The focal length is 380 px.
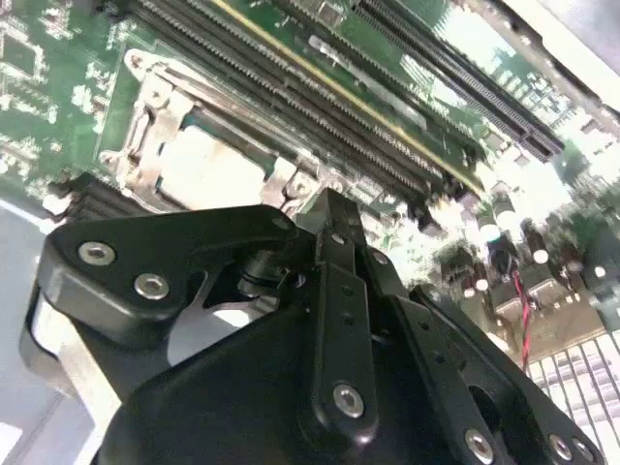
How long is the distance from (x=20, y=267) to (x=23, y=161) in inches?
2.21

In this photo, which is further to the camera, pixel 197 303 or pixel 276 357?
pixel 197 303

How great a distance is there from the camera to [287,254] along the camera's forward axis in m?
0.115

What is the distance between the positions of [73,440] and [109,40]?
0.173 metres

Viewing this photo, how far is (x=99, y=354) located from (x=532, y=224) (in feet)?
0.571

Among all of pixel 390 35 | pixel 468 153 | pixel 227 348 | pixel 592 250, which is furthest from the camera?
pixel 592 250

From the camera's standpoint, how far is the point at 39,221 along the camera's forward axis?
0.218 m

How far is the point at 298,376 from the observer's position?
0.070m

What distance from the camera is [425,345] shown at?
0.085 m

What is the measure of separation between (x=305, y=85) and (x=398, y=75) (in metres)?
0.035

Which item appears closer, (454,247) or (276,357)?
(276,357)

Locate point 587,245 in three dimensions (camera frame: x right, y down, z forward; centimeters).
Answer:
(12.7, 0.7, 17.2)

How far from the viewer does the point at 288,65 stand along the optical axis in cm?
14.2

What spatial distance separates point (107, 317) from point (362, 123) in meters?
0.117

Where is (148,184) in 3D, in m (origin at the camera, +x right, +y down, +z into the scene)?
(-0.078, -0.022, 0.186)

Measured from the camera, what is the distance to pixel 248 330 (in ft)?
0.251

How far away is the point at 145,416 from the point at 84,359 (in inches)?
0.85

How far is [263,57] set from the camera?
14.2 cm

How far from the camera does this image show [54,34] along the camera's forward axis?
15.2 centimetres

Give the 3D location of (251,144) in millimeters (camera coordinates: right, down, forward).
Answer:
(-24, -37, 164)

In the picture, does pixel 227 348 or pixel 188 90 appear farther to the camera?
pixel 188 90

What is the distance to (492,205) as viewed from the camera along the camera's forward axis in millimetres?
168

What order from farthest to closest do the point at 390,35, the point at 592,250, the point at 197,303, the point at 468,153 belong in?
the point at 592,250, the point at 468,153, the point at 390,35, the point at 197,303
